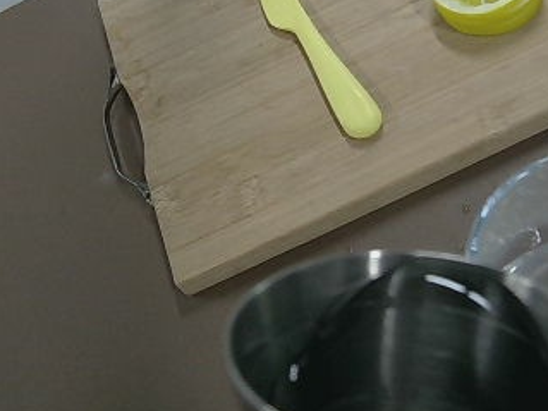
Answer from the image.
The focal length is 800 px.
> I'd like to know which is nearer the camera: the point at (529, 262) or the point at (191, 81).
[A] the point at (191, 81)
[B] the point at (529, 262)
B
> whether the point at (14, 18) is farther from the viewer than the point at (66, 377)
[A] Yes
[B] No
A
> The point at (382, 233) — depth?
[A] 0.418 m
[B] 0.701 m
A
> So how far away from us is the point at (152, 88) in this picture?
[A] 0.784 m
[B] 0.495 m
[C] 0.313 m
B
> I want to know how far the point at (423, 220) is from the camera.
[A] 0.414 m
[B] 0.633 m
A
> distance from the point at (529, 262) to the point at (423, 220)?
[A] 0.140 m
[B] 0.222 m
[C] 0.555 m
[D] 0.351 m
B
